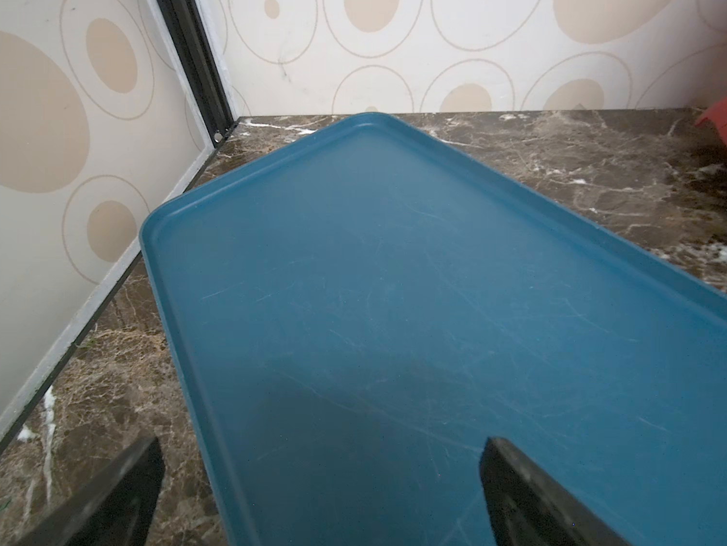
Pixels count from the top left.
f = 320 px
What's the distance from my viewpoint to the surface at (475, 256)?
Answer: 236 millimetres
What depth does the camera see the surface at (334, 29) at?
Answer: 364 millimetres
Range to the surface at (96, 273)?
Answer: 277 millimetres
is the surface at (70, 214) more distant from the lens than the surface at (264, 46)
Answer yes or no.
Answer: no
Tell which is farther away: the surface at (295, 351) or the surface at (157, 138).
Answer: the surface at (157, 138)
